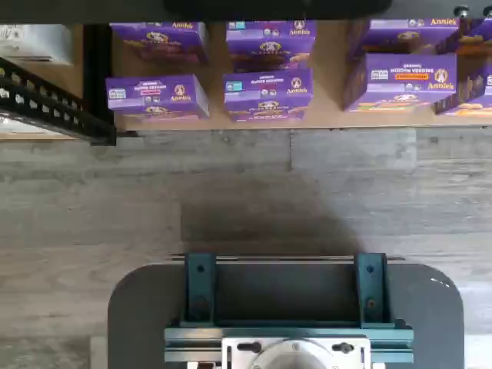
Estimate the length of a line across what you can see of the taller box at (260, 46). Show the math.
Real span ≈ 13.6 cm
Edge pixels: (228, 47), (312, 45)
Span in the image = √((312 - 228)² + (47 - 45)²) = 84 px
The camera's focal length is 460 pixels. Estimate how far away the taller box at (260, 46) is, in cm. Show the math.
Distance from the camera = focal length × real span / span in the image = 460 × 13.6 / 84 = 74.5 cm
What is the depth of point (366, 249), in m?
0.985
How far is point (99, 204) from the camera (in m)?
1.008
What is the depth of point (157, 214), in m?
1.002
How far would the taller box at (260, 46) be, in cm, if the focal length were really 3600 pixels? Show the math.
Distance from the camera = focal length × real span / span in the image = 3600 × 13.6 / 84 = 582.9 cm
